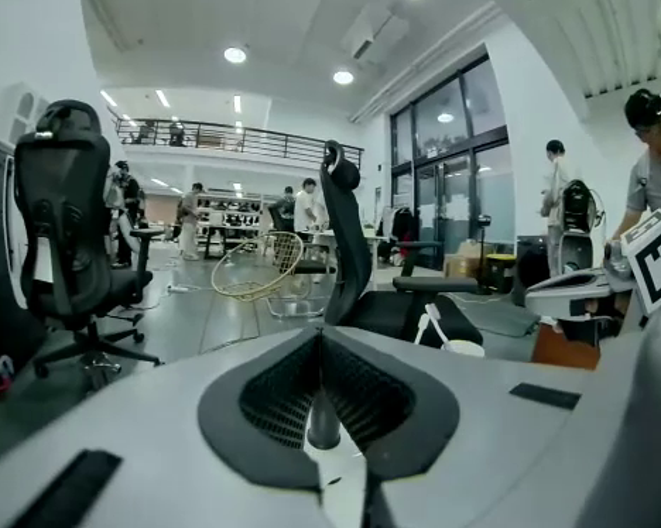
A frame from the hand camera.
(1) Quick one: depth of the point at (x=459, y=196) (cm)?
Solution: About 375.5 centimeters.
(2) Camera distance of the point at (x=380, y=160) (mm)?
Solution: 5292 millimeters or so.
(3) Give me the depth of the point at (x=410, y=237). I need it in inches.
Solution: Maybe 186.8 inches.
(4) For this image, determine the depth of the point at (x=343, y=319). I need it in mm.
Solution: It's roughly 725 millimeters from the lens.
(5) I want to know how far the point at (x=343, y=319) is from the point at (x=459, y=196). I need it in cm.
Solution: Best guess: 420.1 centimeters.
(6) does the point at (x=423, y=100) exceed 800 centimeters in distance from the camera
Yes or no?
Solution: No
